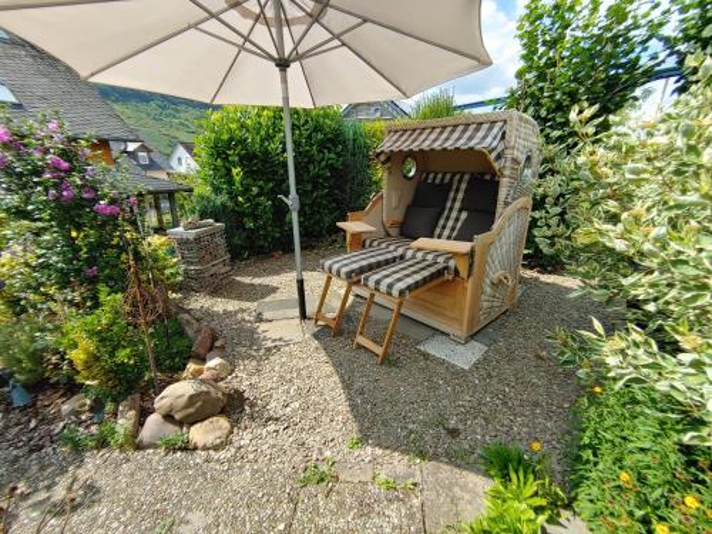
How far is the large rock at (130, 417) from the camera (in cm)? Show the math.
Edges: (134, 393), (130, 436)
Real size ≈ 28.4 cm
Apparent size = √((134 − 130)² + (436 − 393)²) = 43 px
Focal length ≈ 310 px
Depth = focal length × real size ÷ apparent size = 310 × 28.4 ÷ 43 = 204.7 cm
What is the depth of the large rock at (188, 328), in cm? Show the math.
Edges: (178, 313), (196, 338)
Real size ≈ 29.7 cm
Apparent size = √((196 − 178)² + (338 − 313)²) = 31 px
Depth = focal length × real size ÷ apparent size = 310 × 29.7 ÷ 31 = 297.0 cm
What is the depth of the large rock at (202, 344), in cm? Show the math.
Edges: (210, 326), (197, 359)
Real size ≈ 31.1 cm
Apparent size = √((210 − 197)² + (359 − 326)²) = 35 px
Depth = focal length × real size ÷ apparent size = 310 × 31.1 ÷ 35 = 275.5 cm
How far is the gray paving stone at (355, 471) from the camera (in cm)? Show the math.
Edges: (336, 472), (373, 473)
Real size ≈ 20.3 cm
Apparent size = √((373 − 336)² + (473 − 472)²) = 37 px
Depth = focal length × real size ÷ apparent size = 310 × 20.3 ÷ 37 = 170.1 cm
